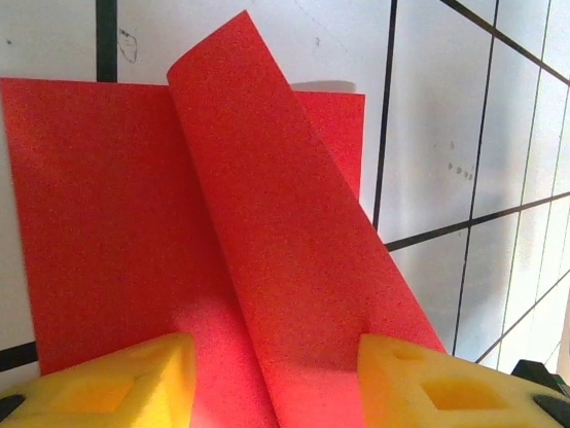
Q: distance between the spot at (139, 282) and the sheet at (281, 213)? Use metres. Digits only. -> 0.033
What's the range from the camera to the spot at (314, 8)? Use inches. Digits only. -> 4.3
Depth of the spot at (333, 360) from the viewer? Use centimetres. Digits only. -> 9.3
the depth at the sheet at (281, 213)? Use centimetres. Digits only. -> 8.1
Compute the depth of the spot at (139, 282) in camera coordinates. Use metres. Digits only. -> 0.084
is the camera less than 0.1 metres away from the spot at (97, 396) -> Yes
